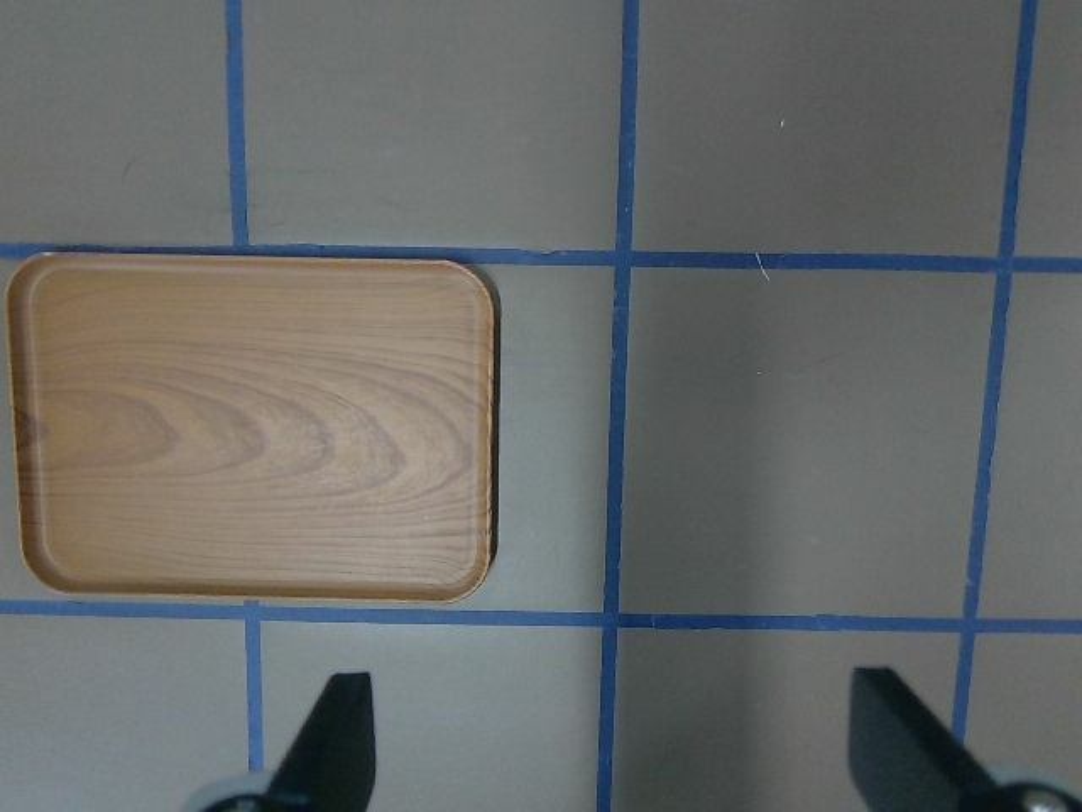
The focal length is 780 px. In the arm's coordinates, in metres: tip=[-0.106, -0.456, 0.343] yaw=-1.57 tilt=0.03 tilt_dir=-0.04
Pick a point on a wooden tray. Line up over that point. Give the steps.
Wooden tray: at (242, 423)
Where the gripper would land: (568, 449)
Gap right in the image ~ -0.214 m
Gap up in the image ~ 0.021 m
Image right, in the arm's axes = (cos(yaw), sin(yaw)) = (cos(-1.57), sin(-1.57)) = (0.001, -1.000)
Image up, in the arm's axes = (-sin(yaw), cos(yaw)) = (1.000, 0.001)
Move = gap right * image right + gap up * image up = -0.214 * (0.001, -1.000) + 0.021 * (1.000, 0.001) = (0.021, 0.214) m
Target = tip + move = (-0.106, -0.456) + (0.021, 0.214) = (-0.085, -0.242) m
Distance to move = sqrt(0.021**2 + 0.214**2) = 0.215 m
Already lined up (within 0.02 m)? 0.215 >= 0.02, so no
